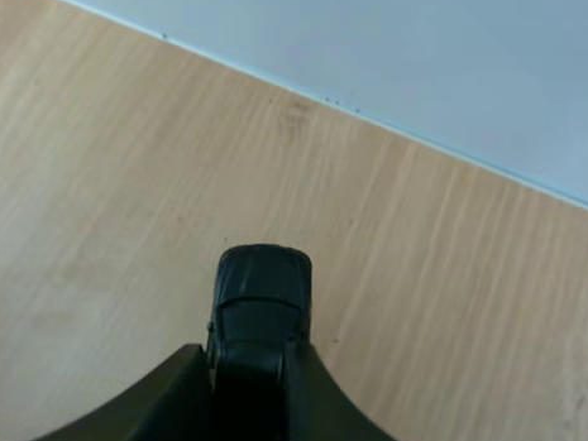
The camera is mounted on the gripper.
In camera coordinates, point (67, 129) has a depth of 212 mm.
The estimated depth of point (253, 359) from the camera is 111 mm.
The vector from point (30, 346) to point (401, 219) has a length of 147 mm.
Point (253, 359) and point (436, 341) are 90 mm apart.
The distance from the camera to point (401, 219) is 193 mm.
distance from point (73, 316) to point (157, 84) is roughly 105 mm
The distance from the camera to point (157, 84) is 219 mm.
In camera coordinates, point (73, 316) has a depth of 183 mm.
